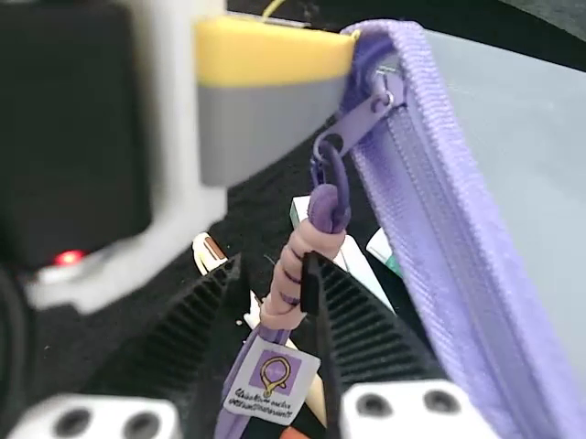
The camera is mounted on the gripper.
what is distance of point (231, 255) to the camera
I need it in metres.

0.224 m

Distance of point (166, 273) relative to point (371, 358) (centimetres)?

15.1 cm

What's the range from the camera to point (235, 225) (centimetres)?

23.6 cm

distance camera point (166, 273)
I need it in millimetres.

214 mm

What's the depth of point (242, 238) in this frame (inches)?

9.1 in

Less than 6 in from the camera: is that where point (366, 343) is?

yes

